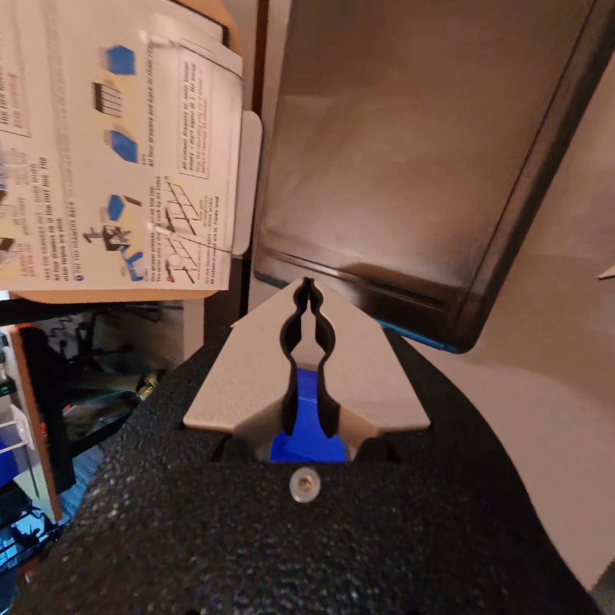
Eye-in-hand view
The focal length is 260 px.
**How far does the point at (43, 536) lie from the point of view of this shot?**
3.457 m

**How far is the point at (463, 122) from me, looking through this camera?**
0.128 m

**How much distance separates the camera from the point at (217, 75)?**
0.283 m

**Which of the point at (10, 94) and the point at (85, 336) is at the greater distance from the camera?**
the point at (85, 336)

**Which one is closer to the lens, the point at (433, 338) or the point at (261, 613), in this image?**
the point at (261, 613)

